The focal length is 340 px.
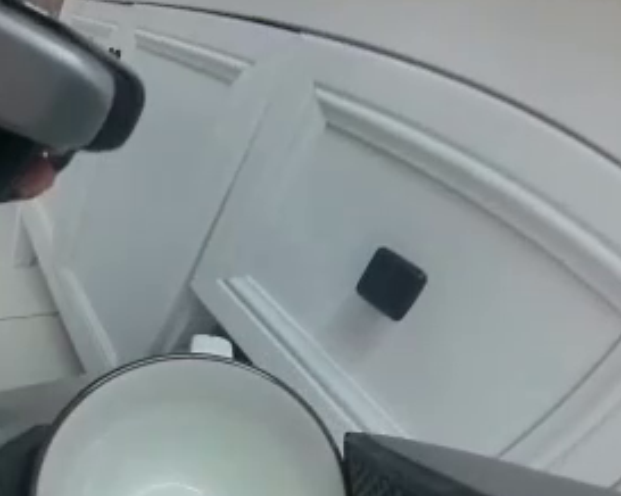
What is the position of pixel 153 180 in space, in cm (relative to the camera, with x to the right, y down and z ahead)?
(-16.2, -7.4, 33.4)

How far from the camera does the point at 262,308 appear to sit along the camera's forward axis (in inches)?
9.79

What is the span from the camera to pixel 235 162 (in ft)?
0.855

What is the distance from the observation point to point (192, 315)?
32.0cm

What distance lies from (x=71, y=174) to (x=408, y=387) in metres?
0.576

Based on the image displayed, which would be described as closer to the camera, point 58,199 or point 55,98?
point 55,98

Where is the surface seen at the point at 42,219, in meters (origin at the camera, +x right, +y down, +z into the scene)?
(-0.562, -0.072, 0.584)

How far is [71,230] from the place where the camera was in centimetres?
47.6

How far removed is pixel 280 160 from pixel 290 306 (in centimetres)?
10.0

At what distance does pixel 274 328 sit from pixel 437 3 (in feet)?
0.742

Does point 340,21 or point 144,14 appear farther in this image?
point 144,14

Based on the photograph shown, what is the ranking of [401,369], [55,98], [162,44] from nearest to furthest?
[55,98] → [401,369] → [162,44]

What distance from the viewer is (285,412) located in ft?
0.276

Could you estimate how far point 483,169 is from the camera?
170 millimetres

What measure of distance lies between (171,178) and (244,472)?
0.292 metres

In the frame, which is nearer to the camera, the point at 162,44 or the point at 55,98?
the point at 55,98

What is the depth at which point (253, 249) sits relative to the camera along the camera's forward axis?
0.836 ft

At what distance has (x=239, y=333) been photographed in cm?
25.6

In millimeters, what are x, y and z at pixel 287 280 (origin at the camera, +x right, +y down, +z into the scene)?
(-15, 23, 240)

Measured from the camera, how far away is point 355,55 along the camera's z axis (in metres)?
0.204

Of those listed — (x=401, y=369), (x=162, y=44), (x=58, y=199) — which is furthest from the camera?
(x=58, y=199)

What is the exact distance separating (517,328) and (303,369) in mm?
127

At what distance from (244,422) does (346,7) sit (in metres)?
0.242
